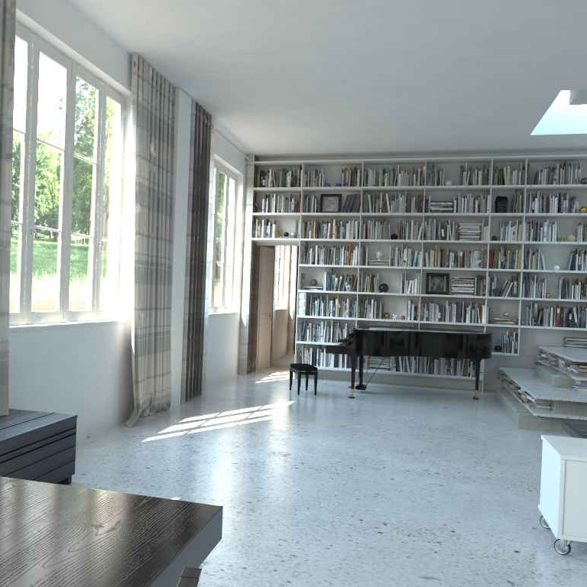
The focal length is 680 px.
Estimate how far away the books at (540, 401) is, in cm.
665.4
